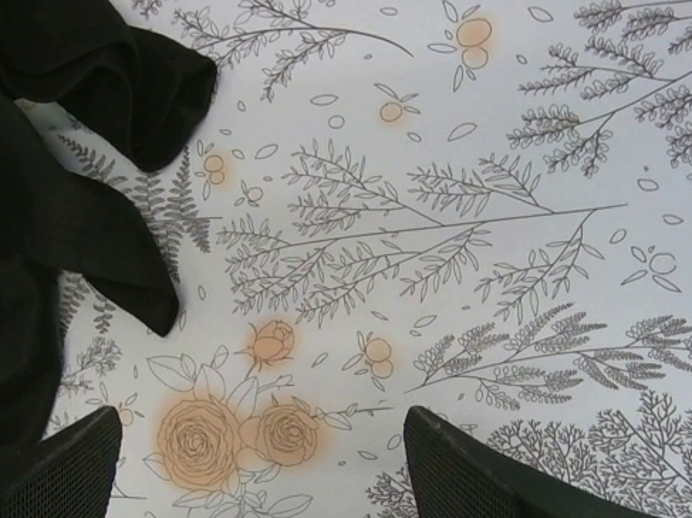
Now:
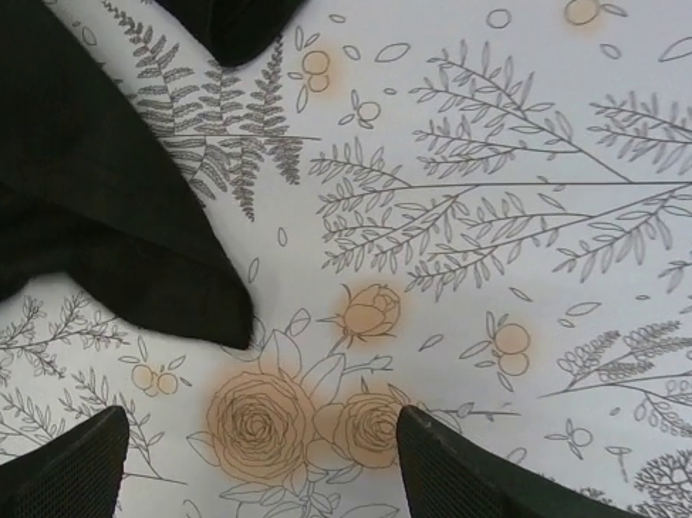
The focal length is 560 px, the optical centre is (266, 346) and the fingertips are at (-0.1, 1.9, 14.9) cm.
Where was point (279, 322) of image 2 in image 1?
[205, 358]
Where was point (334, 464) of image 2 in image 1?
[259, 467]
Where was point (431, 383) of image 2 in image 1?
[324, 392]
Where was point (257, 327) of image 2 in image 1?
[190, 363]
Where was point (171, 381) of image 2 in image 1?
[128, 414]
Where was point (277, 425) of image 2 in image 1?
[212, 440]
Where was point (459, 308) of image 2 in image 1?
[337, 331]
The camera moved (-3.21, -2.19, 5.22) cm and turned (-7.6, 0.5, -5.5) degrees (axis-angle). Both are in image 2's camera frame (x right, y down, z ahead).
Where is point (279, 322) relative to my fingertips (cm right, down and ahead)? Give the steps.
In image 1: (205, 358)
Lens distortion: small
Corrected for the turn = (205, 358) rotated by (7.6, -0.5, 5.5) degrees = (202, 277)
Disparity in x = 202 - 279 = -77 px
Pixels from centre = 202 - 266 = -64 px
Depth = (focal length * move right - pixels from centre * move ahead) / disparity = (560 * (-3.21) - (-64) * 5.22) / (-77) = (-1797.6 - (-334.08)) / (-77) = -1463.52 / (-77) = 19.0 cm
Right of the camera = (x - centre x) * depth / focal length = (279 - 266) * 19.0 / 560 = 0.4 cm
Down from the camera = (y - centre y) * depth / focal length = (322 - 346) * 19.0 / 560 = -0.8 cm
From the fingertips = (right, down, depth) - fingertips = (0.4, -0.8, 19.0) - (-0.1, 1.9, 14.9) = (0.5, -2.7, 4.1) cm
Would closing now pinch that exact spot? no
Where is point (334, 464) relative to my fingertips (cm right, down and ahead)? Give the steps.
In image 1: (259, 467)
Lens distortion: small
Corrected for the turn = (259, 467) rotated by (7.6, -0.5, 5.5) degrees = (246, 390)
Disparity in x = 246 - 334 = -88 px
Pixels from centre = 246 - 266 = -20 px
Depth = (focal length * move right - pixels from centre * move ahead) / disparity = (560 * (-3.21) - (-20) * 5.22) / (-88) = (-1797.6 - (-104.4)) / (-88) = -1693.2 / (-88) = 19.2 cm
Right of the camera = (x - centre x) * depth / focal length = (334 - 266) * 19.2 / 560 = 2.3 cm
Down from the camera = (y - centre y) * depth / focal length = (464 - 346) * 19.2 / 560 = 4.0 cm
From the fingertips = (right, down, depth) - fingertips = (2.3, 4.0, 19.2) - (-0.1, 1.9, 14.9) = (2.4, 2.1, 4.3) cm
Would closing now pinch that exact spot? no
